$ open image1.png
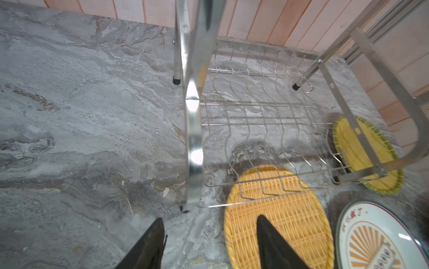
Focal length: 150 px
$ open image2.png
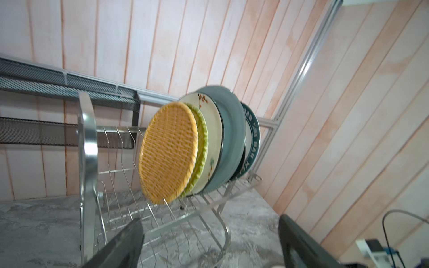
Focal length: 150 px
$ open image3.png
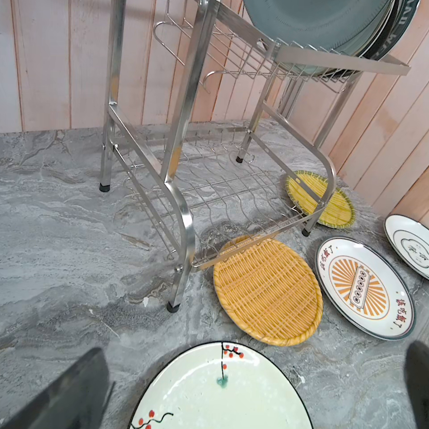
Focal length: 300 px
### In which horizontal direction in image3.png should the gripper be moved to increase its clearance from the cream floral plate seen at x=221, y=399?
Right.

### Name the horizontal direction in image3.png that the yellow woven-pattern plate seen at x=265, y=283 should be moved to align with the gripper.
Left.

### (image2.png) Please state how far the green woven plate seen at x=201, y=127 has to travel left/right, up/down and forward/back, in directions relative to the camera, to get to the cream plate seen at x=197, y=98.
0.012 m left, 0.058 m up, 0.055 m forward.

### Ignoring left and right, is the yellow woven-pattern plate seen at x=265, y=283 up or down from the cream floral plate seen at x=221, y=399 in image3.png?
Up.

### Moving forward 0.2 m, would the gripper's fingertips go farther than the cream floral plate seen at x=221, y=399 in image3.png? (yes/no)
Yes.

